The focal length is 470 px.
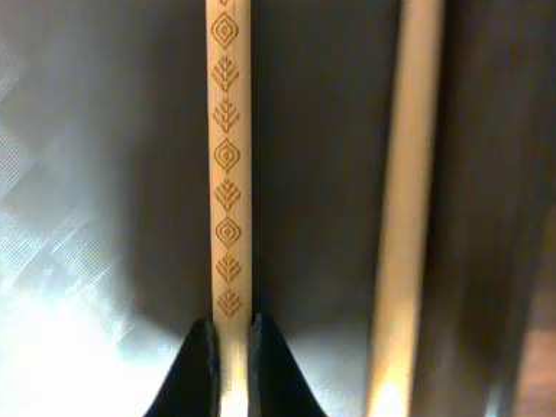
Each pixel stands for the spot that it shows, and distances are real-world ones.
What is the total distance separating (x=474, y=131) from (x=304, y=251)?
38 mm

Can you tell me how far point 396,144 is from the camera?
88mm

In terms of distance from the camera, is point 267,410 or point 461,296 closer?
point 267,410

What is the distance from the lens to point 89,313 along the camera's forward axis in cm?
9.5

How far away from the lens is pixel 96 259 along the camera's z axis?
9.2cm

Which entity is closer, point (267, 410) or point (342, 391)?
point (267, 410)

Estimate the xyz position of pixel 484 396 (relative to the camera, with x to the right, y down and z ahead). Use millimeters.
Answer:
(43, 39, 106)

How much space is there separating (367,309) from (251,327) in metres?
0.024

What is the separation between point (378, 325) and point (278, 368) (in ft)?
0.094

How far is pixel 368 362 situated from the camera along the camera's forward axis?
0.102 metres

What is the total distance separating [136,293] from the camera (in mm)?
95

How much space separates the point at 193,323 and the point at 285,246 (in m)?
0.024

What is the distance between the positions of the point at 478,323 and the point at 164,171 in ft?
0.229

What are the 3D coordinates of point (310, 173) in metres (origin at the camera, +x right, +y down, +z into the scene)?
(0.006, -0.007, 0.090)

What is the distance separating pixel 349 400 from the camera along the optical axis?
0.342 ft

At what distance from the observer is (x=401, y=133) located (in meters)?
0.087

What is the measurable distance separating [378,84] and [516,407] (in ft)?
0.248

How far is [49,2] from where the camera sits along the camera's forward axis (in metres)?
0.079

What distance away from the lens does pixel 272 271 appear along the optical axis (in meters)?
0.095

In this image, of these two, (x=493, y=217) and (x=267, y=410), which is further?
(x=493, y=217)

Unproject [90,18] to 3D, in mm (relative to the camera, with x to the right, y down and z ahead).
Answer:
(-34, -35, 80)
